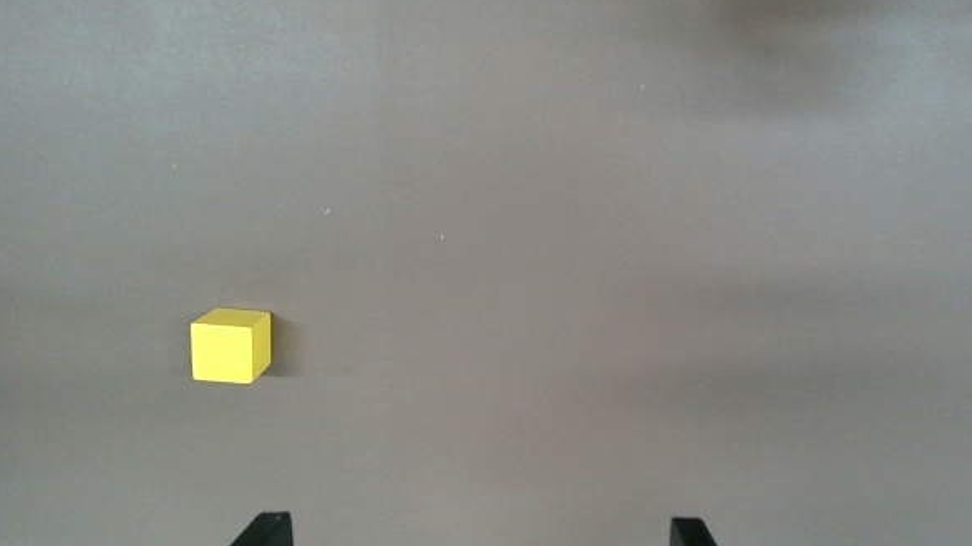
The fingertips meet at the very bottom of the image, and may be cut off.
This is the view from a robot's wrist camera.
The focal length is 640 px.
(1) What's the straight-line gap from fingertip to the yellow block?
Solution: about 42.9 cm
